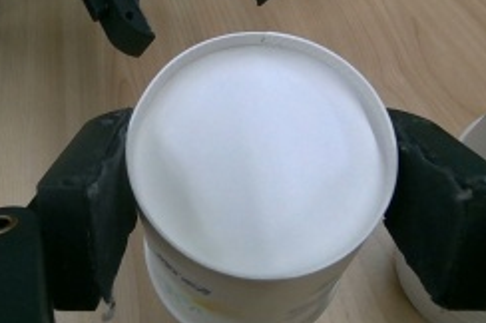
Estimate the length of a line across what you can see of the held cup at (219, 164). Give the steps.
Actual span ≈ 4.5 cm
Endpoints: (134, 110), (354, 250)
Apparent span = √((354 − 134)² + (250 − 110)²) = 261 px
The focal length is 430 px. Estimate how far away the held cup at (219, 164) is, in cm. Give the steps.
Distance from the camera = focal length × actual span / apparent span = 430 × 4.5 / 261 = 7.4 cm
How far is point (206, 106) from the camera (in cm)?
8.2
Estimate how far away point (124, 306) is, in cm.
23.6
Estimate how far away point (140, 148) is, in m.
0.08
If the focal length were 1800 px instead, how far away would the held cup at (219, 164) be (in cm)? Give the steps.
Distance from the camera = focal length × actual span / apparent span = 1800 × 4.5 / 261 = 31.0 cm
